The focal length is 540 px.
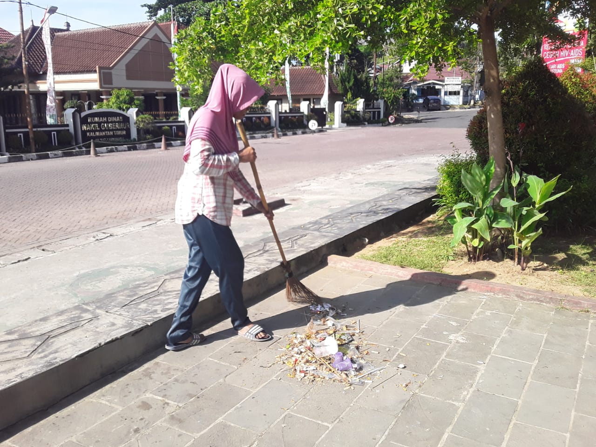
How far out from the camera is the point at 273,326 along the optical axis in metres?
4.12

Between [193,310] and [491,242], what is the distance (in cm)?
330

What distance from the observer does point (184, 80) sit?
645cm

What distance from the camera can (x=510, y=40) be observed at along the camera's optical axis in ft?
23.1

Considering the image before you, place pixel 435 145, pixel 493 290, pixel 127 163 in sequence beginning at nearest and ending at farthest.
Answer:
pixel 493 290
pixel 127 163
pixel 435 145

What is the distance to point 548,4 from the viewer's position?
6.97 m

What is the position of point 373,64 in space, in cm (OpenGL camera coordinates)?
(719, 1525, -5178)

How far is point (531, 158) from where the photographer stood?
6406 mm

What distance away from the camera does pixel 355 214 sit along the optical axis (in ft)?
23.2

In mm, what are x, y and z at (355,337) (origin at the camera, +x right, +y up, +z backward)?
(411, -820, -3900)

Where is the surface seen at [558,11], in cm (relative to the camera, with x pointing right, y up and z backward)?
(308, 251, -641)

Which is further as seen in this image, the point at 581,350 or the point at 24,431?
the point at 581,350

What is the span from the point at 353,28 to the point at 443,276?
2.40 metres

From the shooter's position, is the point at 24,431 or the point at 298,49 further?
the point at 298,49

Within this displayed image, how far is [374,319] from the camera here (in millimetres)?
4199

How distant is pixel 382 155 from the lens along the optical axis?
17.1m

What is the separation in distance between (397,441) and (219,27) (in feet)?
17.6

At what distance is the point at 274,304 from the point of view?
4.59m

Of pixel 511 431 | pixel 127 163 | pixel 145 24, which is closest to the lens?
pixel 511 431

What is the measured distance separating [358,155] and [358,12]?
12.2m

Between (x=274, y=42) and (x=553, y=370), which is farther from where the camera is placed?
(x=274, y=42)

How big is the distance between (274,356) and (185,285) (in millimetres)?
772

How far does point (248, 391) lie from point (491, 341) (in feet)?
5.79
